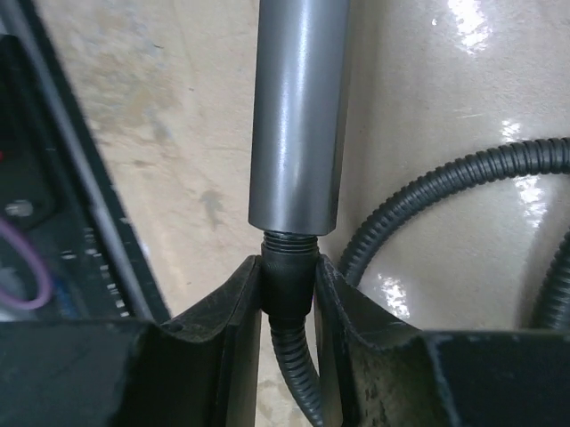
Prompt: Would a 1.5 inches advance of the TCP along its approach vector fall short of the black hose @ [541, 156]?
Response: No.

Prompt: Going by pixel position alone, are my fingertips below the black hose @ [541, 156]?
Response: Yes.

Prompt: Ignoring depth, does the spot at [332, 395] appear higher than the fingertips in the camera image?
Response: No.

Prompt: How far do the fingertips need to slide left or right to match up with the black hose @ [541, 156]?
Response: Just about 3.7 inches right.

